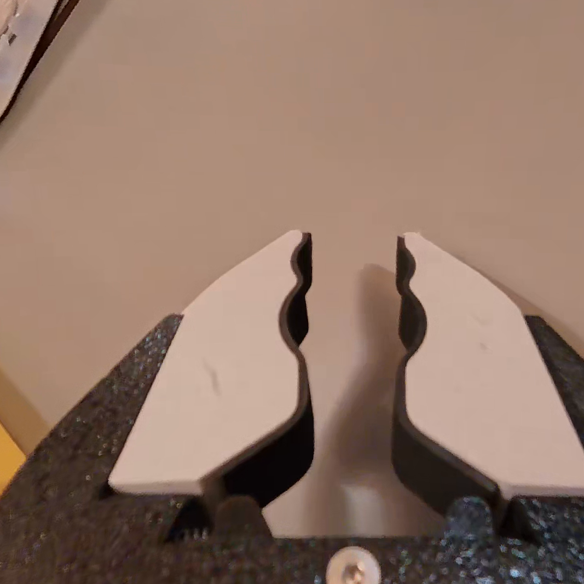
1. Work out which of the spot at pixel <428, 4> and the spot at pixel <203, 520> is closer to the camera.
1: the spot at pixel <203, 520> 2: the spot at pixel <428, 4>
1: the spot at pixel <203, 520>
2. What's the as-the-crow-flies distance from the spot at pixel <203, 520> to the spot at pixel <287, 478>?
1: 14 millimeters 2: 26 millimeters
1: 14 millimeters
3. Need depth of the spot at pixel <131, 101> from the camera.
1: 293 millimeters 2: 140 millimeters
1: 293 millimeters
4. What's the camera depth reading for the spot at pixel <177, 504>?
1: 64 millimeters 2: 136 millimeters 3: 290 millimeters
1: 64 millimeters
5. Give me the depth of the spot at pixel <89, 85>.
1: 547 millimeters 2: 198 millimeters 3: 329 millimeters
3: 329 millimeters
6. Which one is farther, camera-wise: the spot at pixel <399, 87> or the spot at pixel <287, 478>?
1: the spot at pixel <399, 87> 2: the spot at pixel <287, 478>
1: the spot at pixel <399, 87>
7. How far would I have to move to get from the spot at pixel <131, 101> to the spot at pixel <428, 4> in a straight line?
1: 194 millimeters 2: 94 millimeters
1: 194 millimeters
8. Estimate how far the spot at pixel <89, 85> lies from the spot at pixel <177, 504> in the physical scene.
1: 115 millimeters 2: 237 millimeters 3: 165 millimeters 4: 340 millimeters
4: 340 millimeters
